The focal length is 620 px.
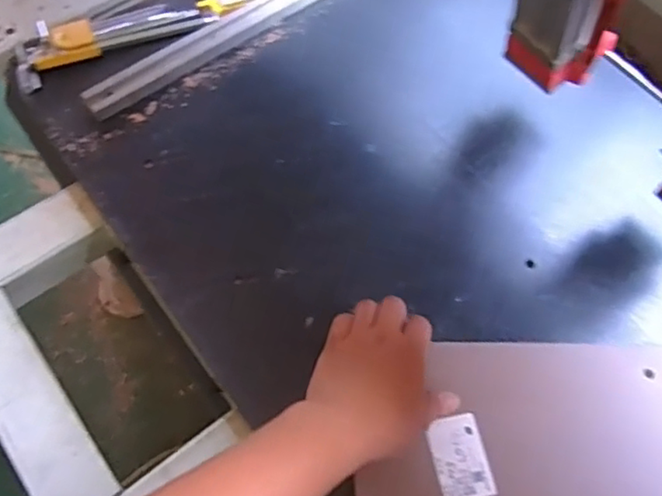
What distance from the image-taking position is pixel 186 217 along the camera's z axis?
57.6 cm

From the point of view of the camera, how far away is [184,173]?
592mm

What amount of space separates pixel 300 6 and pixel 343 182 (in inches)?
9.20

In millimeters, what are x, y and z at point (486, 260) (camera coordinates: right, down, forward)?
(138, 10, 565)

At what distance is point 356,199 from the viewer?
1.913 ft

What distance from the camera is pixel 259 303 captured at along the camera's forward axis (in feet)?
1.816

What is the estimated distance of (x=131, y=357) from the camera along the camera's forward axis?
131.8 centimetres

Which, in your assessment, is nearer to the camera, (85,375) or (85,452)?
(85,452)

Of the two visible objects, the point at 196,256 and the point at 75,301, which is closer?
the point at 196,256

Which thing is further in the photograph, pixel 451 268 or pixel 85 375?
pixel 85 375

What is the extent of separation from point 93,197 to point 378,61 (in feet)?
1.067

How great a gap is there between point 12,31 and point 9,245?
238 mm

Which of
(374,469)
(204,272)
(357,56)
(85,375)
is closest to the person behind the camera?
(374,469)

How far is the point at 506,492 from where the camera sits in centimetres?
51.6

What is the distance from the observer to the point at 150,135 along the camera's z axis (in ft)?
1.998

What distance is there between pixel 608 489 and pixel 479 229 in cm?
23.1

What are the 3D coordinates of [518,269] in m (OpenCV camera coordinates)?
(0.166, 0.018, 0.562)

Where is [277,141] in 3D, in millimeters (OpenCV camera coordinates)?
(-54, -107, 613)

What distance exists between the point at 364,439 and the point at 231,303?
197 millimetres

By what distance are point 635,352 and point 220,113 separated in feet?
1.443

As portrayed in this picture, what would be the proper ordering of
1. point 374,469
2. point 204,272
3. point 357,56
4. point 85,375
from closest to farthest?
point 374,469, point 204,272, point 357,56, point 85,375

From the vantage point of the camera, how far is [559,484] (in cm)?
52.0

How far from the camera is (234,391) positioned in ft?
1.732
